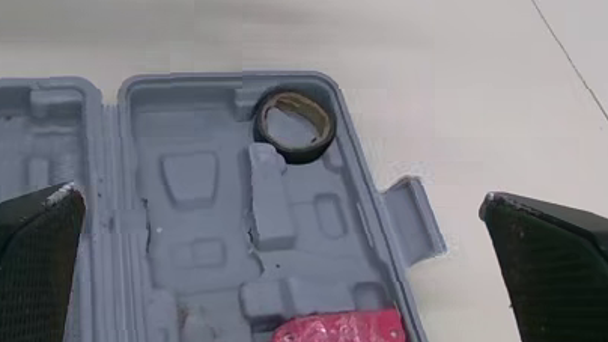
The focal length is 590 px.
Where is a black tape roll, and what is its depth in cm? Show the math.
Pixel: (291, 101)
Edges: (259, 102), (325, 149)
Size in the image = √((325 − 259)² + (149 − 102)²) = 81 px
Real size ≈ 4.3 cm
Depth = focal length × real size ÷ size in the image = 590 × 4.3 ÷ 81 = 31.3 cm
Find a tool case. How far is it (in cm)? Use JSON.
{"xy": [184, 293], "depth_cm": 25.8}
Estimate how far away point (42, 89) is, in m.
0.29
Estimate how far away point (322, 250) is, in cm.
27.7
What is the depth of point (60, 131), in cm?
29.4
